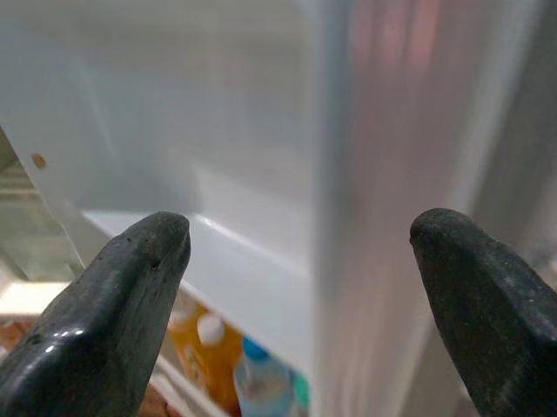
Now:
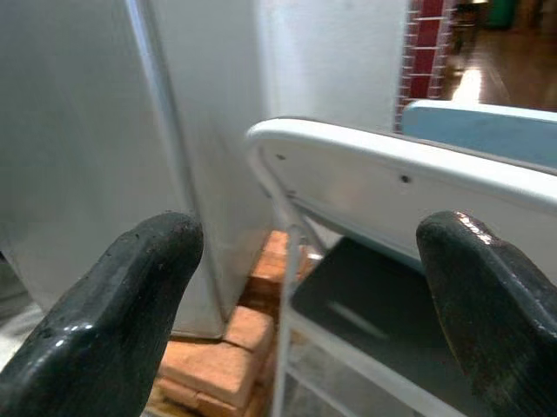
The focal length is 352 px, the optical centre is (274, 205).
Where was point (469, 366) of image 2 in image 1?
on the gripper
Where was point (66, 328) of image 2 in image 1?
on the gripper
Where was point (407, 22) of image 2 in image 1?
out of view
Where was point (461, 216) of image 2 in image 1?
on the gripper
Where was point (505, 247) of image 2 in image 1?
on the gripper
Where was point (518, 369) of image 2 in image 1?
on the gripper
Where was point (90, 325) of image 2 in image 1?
on the gripper
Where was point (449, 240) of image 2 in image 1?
on the gripper
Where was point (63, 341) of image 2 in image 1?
on the gripper
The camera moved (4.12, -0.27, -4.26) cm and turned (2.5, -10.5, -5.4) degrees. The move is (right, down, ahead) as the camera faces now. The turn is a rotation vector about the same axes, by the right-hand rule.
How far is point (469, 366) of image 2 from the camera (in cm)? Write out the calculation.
Match in image 1: it moves with the camera, so can't triangulate
Depth ≈ 7.5 cm
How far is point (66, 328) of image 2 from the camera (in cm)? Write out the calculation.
Match in image 1: it moves with the camera, so can't triangulate
Depth ≈ 5.7 cm
